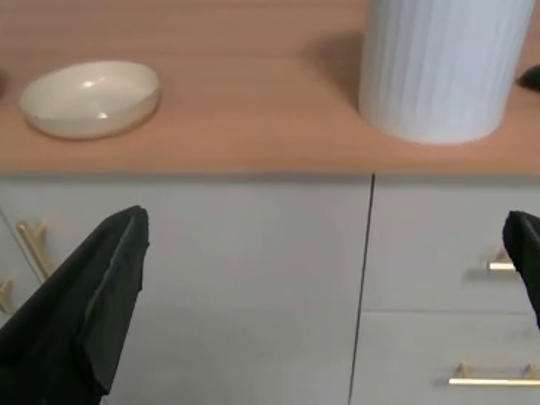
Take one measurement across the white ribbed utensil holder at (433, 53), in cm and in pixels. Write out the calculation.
Real size ≈ 13.3 cm
Edges: (362, 48), (519, 61)
Size in the image = √((519 − 362)² + (61 − 48)²) = 158 px
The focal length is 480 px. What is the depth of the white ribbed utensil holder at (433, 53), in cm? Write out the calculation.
Distance from the camera = focal length × real size ÷ size in the image = 480 × 13.3 ÷ 158 = 40.4 cm
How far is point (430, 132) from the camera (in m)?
0.421
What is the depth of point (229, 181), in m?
0.445
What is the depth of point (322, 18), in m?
0.671
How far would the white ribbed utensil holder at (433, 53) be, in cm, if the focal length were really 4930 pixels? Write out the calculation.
Distance from the camera = focal length × real size ÷ size in the image = 4930 × 13.3 ÷ 158 = 415.0 cm
